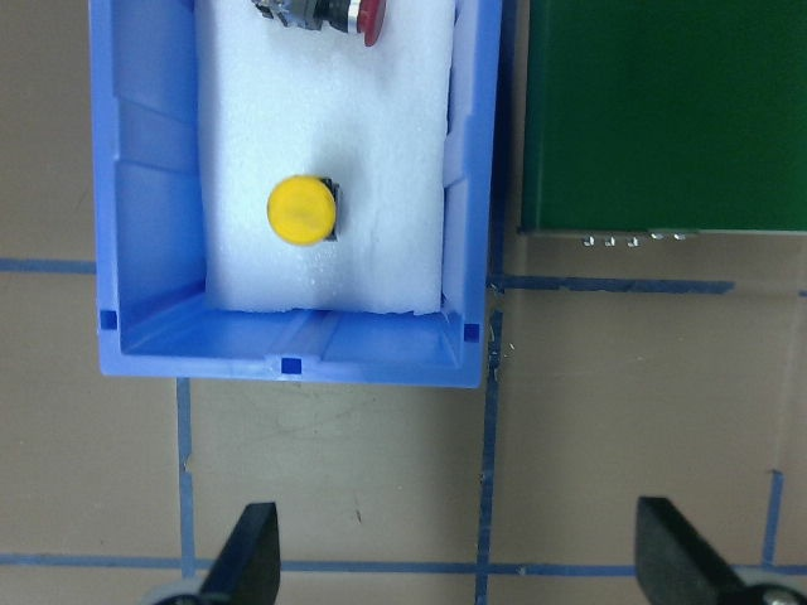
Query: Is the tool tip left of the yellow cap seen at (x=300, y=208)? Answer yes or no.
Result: no
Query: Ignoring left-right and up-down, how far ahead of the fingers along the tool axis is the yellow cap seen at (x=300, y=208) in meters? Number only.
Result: 0.177
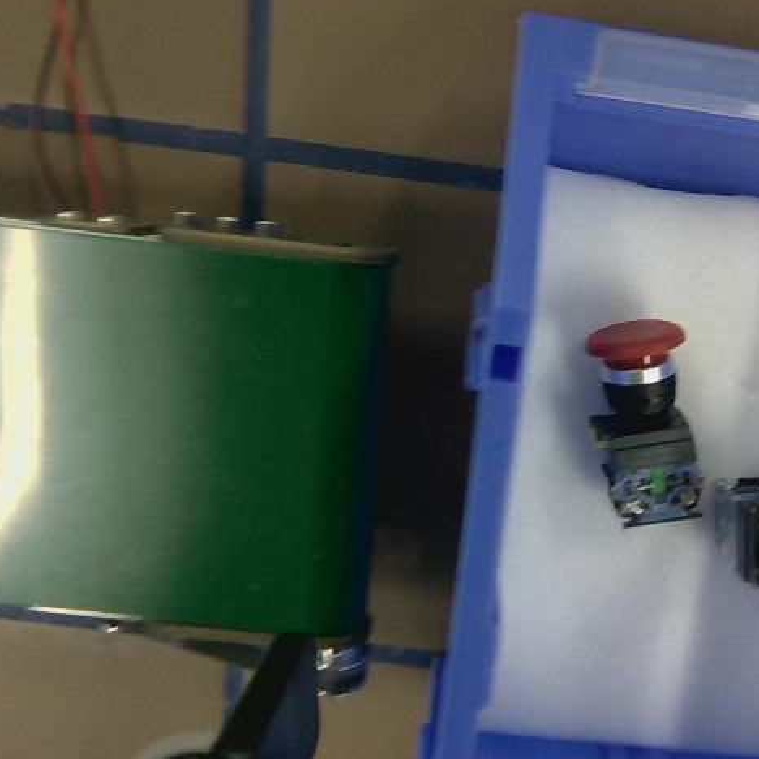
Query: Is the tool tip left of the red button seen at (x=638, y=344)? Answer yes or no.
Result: yes
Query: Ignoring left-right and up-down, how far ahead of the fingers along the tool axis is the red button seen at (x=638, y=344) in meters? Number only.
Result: 0.131
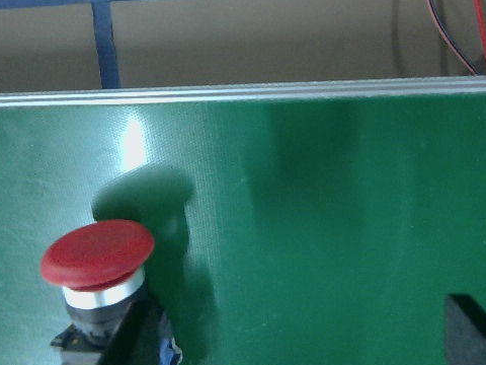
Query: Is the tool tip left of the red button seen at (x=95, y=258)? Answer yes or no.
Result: no
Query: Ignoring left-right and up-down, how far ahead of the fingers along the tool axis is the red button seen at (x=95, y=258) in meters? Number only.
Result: 0.008
